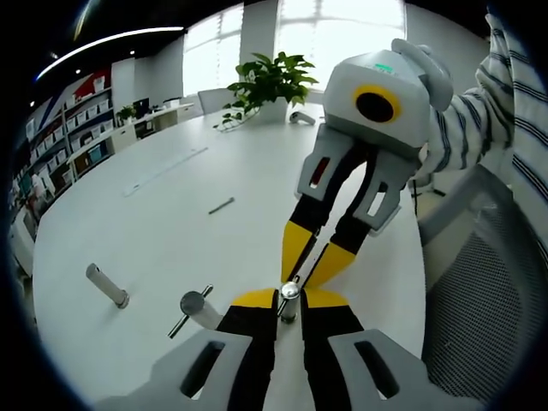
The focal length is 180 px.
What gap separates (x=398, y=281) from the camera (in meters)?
0.186

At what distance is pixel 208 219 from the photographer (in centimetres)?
26.0

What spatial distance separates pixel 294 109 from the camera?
1.192 metres

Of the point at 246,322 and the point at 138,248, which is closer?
the point at 246,322

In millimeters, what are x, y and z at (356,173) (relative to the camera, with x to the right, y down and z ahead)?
(167, -88, 407)

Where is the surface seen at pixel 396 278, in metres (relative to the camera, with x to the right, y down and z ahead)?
(0.140, 0.087, 0.189)

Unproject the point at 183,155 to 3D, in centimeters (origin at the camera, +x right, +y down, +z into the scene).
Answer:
(-31.0, -16.4, 46.6)

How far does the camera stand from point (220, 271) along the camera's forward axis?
0.637 feet

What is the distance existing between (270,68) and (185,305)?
2.975 ft

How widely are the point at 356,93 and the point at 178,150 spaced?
0.600 metres

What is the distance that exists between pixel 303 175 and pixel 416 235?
0.247m

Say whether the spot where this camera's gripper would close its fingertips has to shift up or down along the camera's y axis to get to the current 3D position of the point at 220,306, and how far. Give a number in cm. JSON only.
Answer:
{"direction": "down", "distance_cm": 4.1}

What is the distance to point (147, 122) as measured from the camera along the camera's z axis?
2763mm

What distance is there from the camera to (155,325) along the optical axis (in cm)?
12.6

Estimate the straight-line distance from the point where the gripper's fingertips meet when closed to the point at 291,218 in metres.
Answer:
0.055

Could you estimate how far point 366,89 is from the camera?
76 mm

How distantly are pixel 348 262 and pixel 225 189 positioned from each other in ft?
0.891

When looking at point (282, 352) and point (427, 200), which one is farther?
point (427, 200)

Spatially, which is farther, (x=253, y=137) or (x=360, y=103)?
(x=253, y=137)

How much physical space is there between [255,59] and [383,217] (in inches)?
121.19

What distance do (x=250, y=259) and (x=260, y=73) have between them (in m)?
0.836

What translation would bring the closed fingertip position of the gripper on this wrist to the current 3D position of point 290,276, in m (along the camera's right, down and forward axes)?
(-0.001, -0.009, 0.014)

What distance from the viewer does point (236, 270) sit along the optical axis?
0.198 meters

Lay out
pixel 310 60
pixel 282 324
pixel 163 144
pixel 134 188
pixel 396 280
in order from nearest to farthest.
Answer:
1. pixel 282 324
2. pixel 396 280
3. pixel 134 188
4. pixel 163 144
5. pixel 310 60

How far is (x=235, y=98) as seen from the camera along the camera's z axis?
129.7cm

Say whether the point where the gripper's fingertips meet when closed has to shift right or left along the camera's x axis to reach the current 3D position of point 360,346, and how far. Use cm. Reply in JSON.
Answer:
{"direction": "right", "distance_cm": 2.4}

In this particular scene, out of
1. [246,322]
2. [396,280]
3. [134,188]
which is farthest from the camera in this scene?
[134,188]
